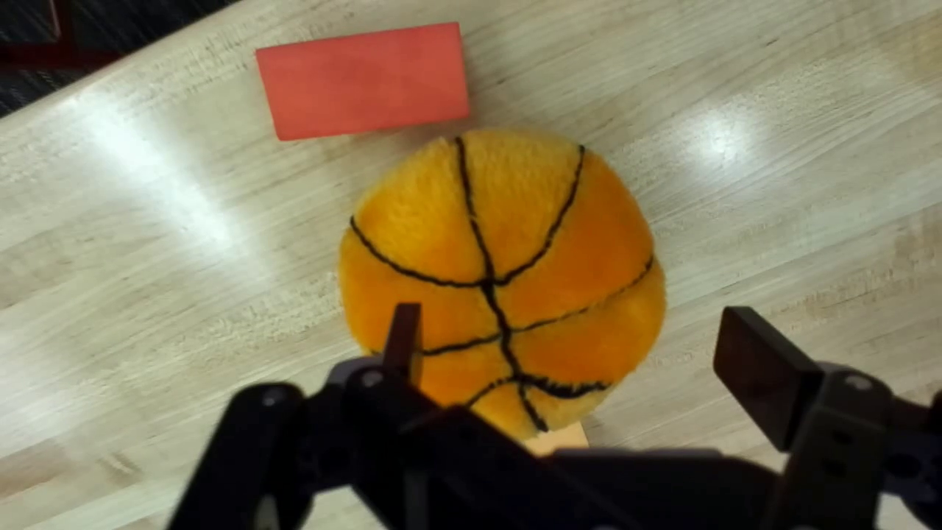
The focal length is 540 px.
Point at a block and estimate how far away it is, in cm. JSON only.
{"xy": [358, 83], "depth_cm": 21.8}
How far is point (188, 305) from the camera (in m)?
0.293
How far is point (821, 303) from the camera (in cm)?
32.7
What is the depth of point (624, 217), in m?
0.205
